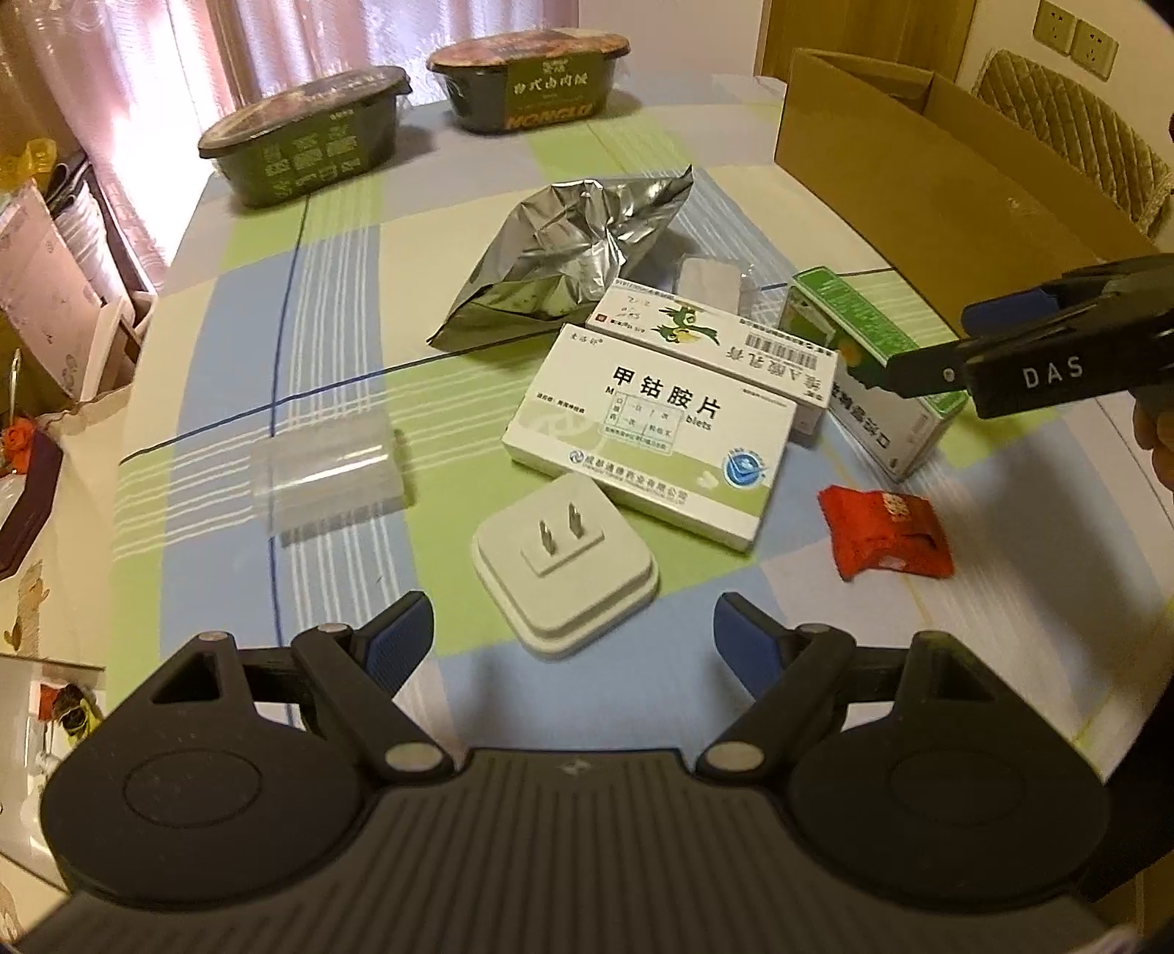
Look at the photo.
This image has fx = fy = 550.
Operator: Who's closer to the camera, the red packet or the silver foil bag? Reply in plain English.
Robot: That's the red packet.
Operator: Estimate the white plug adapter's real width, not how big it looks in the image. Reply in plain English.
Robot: I'd say 6.2 cm.
